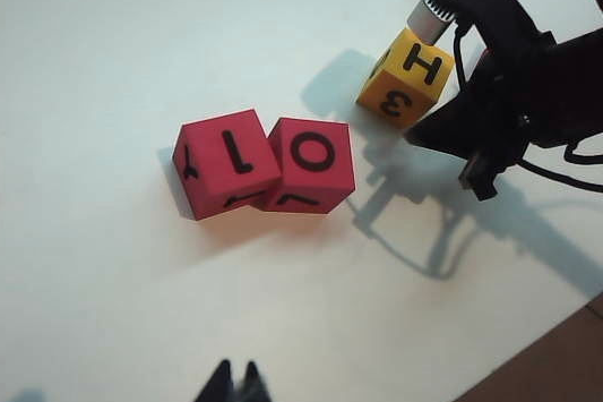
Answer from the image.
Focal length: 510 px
A person faces the camera. To push the pink block located at <223, 157> toward the yellow block located at <406, 80>, which way should they slide it, their right or left?
Answer:
left
With a dark bar growing down from the image's top, would the pink block located at <223, 157> stay uncovered longer than the yellow block located at <406, 80>?
Answer:
yes
Name the side of the pink block located at <223, 157> where the yellow block located at <406, 80> is, right or left.
Answer:
right
